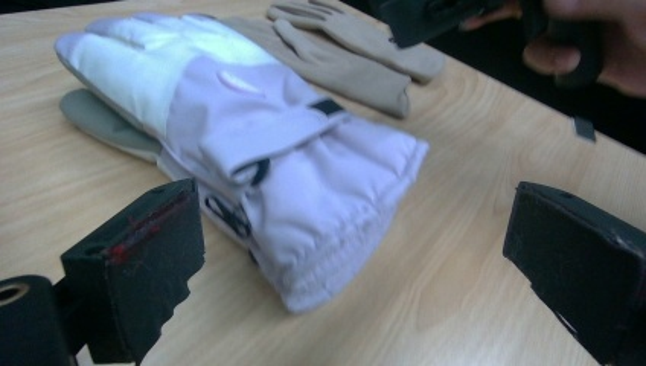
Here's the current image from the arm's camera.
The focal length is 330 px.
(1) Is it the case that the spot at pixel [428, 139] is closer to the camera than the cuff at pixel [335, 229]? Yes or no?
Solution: No
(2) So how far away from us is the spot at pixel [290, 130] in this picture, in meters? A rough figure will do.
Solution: Estimated at 0.17 meters.
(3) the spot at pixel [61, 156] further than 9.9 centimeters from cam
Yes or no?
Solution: Yes
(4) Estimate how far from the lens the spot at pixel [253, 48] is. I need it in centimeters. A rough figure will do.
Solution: 23 centimeters or so.
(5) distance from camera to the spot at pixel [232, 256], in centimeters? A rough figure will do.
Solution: Approximately 20 centimeters.
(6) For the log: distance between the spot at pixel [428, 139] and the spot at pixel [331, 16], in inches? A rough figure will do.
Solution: Just about 9 inches.
